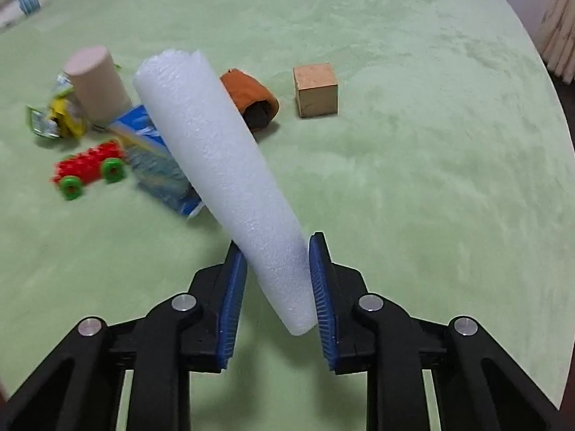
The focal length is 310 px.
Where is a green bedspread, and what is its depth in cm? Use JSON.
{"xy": [439, 184], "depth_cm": 21.1}
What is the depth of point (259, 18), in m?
0.435
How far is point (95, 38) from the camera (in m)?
0.442
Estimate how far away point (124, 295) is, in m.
0.159
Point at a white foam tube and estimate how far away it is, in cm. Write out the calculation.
Location: (189, 105)
Endpoints: (208, 207), (269, 170)
Size in the image = sqrt((269 - 208)**2 + (207 - 170)**2) = 71 px
Real size ~ 2.5 cm
Distance = focal length * real size / size in the image = 310 * 2.5 / 71 = 10.9 cm
